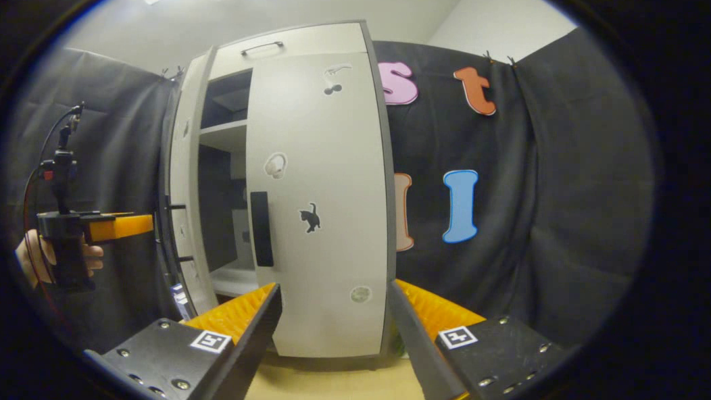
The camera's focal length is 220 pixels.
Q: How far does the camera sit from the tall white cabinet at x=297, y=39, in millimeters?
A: 389 millimeters
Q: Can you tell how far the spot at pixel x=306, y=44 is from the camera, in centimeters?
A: 38.9 centimeters
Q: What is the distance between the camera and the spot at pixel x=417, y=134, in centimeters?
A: 75.8 centimeters
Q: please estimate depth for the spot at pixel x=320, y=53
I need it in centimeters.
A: 38.7 centimeters
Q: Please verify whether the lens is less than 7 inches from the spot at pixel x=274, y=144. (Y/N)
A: N
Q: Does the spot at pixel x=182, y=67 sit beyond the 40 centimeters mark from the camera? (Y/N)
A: Y
